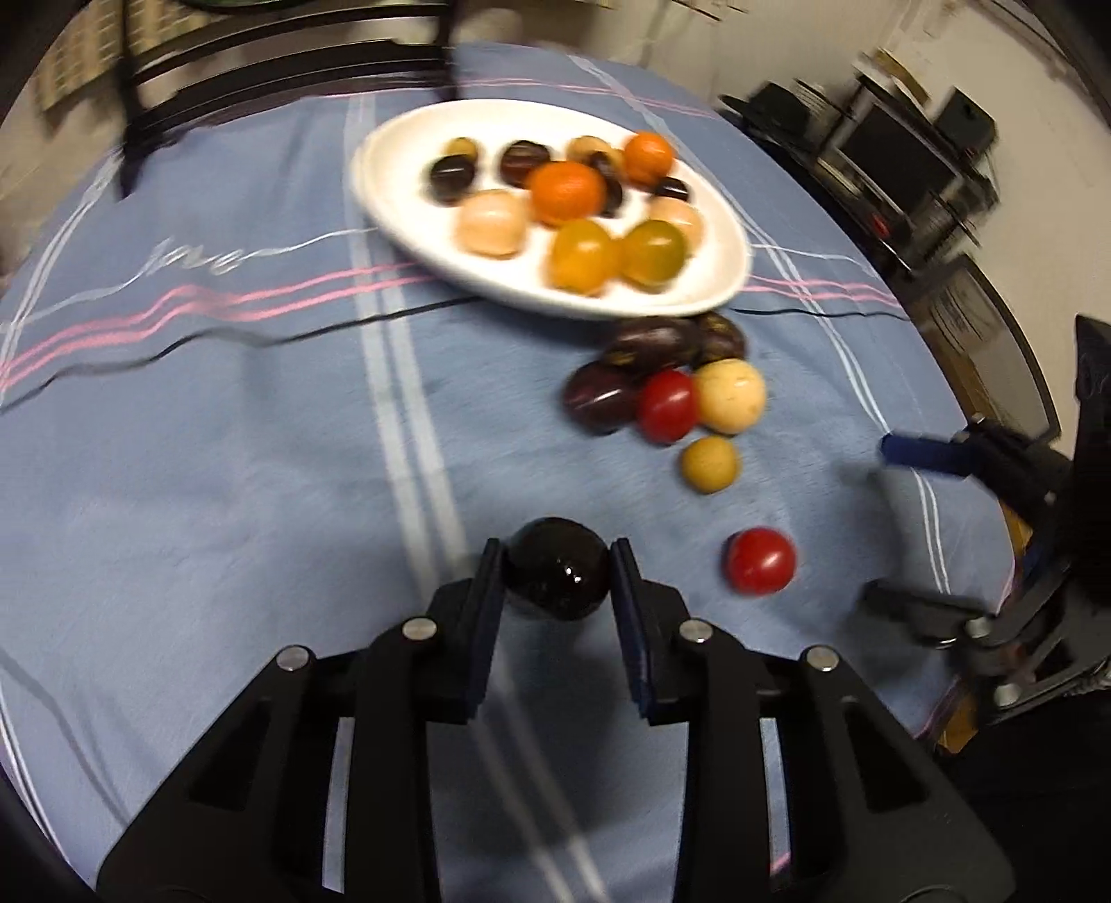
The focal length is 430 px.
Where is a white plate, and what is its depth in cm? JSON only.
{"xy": [389, 146], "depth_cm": 21.1}
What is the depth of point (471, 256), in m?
0.204
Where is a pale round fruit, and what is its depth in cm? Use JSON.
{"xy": [731, 396], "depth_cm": 18.2}
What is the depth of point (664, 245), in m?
0.205
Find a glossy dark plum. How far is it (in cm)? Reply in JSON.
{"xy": [556, 581], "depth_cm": 10.7}
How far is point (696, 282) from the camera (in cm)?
24.1
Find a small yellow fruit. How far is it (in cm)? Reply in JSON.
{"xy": [709, 464], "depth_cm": 17.6}
